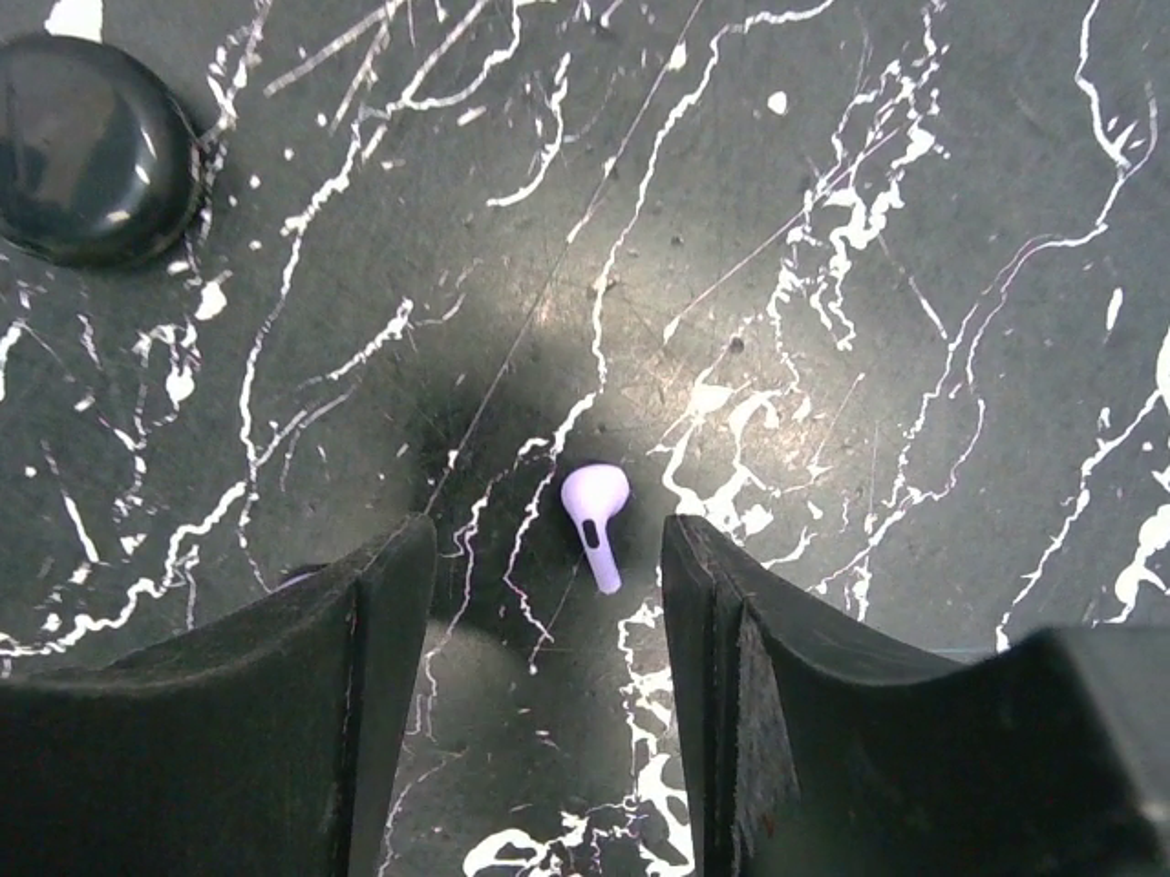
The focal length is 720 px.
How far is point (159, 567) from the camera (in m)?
0.181
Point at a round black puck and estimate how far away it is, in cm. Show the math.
Position in the image: (83, 148)
Endpoints: (102, 44), (102, 267)
Apparent span = 267 - 44 = 223 px
Physical span ≈ 4.6 cm
Distance from the camera = focal length · physical span / apparent span = 720 · 4.6 / 223 = 14.9 cm
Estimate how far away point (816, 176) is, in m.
0.178
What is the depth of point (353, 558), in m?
0.113
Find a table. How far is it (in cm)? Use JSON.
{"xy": [914, 274], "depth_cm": 18.2}
